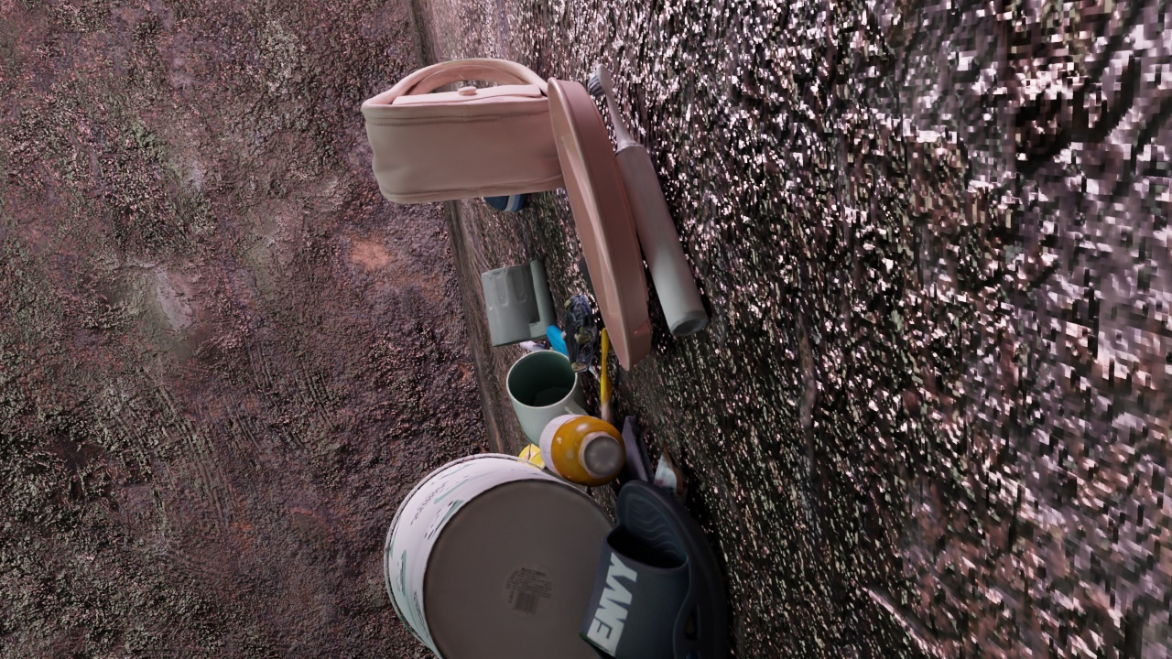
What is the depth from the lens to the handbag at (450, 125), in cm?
84.2
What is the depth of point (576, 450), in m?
0.795
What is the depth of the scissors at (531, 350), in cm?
123.6
